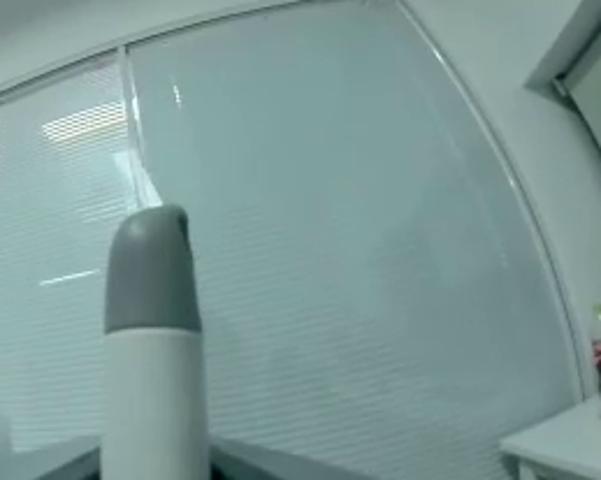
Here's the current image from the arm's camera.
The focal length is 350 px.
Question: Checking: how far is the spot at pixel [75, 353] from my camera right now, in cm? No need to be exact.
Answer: 79 centimetres

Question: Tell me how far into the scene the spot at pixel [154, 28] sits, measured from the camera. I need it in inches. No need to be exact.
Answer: 46 inches

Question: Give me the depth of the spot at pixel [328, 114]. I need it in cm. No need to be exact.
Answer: 111 centimetres

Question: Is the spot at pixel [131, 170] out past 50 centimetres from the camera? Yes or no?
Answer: Yes

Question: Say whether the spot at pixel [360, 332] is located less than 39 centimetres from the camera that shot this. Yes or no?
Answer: No

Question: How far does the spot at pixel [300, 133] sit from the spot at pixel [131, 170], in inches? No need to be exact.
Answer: 21 inches

